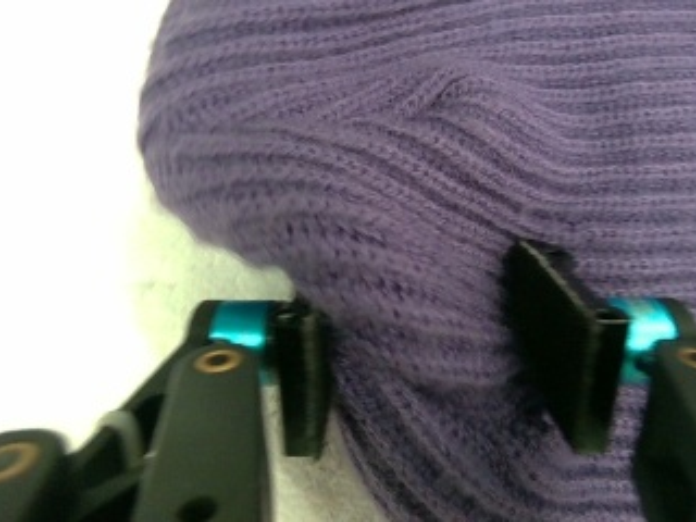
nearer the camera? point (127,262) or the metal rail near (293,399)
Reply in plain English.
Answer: I can't find the metal rail in this picture.
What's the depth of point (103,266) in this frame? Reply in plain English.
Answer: About 4.3 inches from the camera.
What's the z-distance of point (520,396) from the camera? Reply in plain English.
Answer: Its depth is about 3.4 inches.
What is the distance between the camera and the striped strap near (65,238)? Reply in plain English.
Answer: I can't find the striped strap in this picture.
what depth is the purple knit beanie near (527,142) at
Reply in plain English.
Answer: Close to 3.4 inches.
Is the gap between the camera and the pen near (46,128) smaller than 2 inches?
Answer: This image doesn't seem to have a pen in it.
